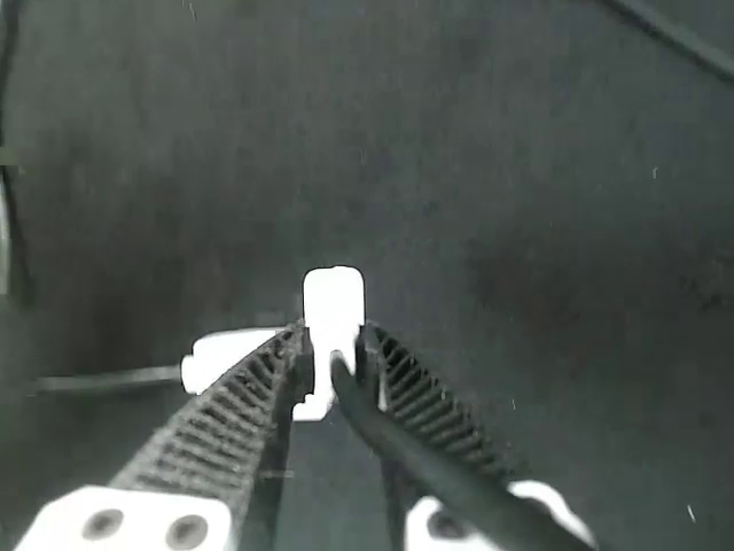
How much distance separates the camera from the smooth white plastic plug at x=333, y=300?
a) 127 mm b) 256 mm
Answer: a
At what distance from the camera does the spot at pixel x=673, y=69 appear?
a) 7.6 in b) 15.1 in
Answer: a
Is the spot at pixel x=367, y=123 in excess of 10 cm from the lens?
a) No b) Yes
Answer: b
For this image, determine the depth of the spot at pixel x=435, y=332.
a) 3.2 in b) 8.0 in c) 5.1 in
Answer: b
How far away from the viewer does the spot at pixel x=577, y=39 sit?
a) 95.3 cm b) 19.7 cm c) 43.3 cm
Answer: b
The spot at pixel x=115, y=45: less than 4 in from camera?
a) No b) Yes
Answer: a
